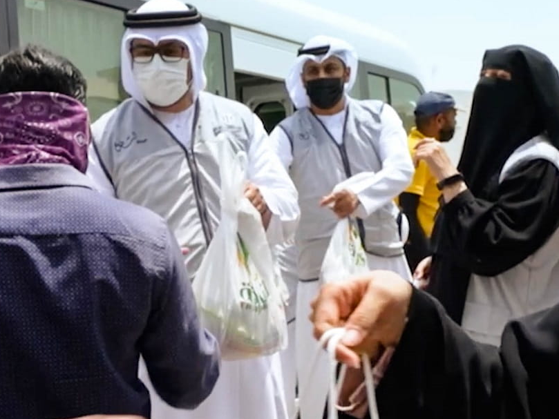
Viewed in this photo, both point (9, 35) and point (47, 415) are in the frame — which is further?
point (9, 35)

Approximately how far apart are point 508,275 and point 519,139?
0.46 m

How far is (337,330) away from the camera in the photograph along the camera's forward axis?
1.24 m

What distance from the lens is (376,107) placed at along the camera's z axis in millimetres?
5075

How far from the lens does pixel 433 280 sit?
331cm

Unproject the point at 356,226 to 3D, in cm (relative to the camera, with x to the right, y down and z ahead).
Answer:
(33, 7, 412)

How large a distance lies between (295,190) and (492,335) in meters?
1.23

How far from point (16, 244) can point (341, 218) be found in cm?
209

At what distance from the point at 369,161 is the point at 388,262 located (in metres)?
0.53

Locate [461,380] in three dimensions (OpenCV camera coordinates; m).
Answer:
(0.27, 0.25, 1.40)

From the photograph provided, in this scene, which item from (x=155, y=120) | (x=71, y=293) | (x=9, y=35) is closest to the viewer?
(x=71, y=293)

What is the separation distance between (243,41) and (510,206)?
3807mm

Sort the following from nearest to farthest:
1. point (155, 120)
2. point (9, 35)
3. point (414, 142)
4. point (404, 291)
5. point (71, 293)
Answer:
point (404, 291) → point (71, 293) → point (155, 120) → point (9, 35) → point (414, 142)

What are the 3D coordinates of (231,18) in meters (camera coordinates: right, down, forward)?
(-0.31, -1.24, 6.34)

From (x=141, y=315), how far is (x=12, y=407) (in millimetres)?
310

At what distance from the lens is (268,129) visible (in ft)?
22.8

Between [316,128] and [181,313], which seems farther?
[316,128]

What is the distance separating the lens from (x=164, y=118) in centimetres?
359

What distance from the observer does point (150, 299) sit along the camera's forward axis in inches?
80.5

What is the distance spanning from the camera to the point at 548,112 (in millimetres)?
3133

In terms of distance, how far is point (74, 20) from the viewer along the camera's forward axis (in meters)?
5.10

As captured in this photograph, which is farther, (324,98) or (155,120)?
(324,98)

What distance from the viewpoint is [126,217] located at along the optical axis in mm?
2034
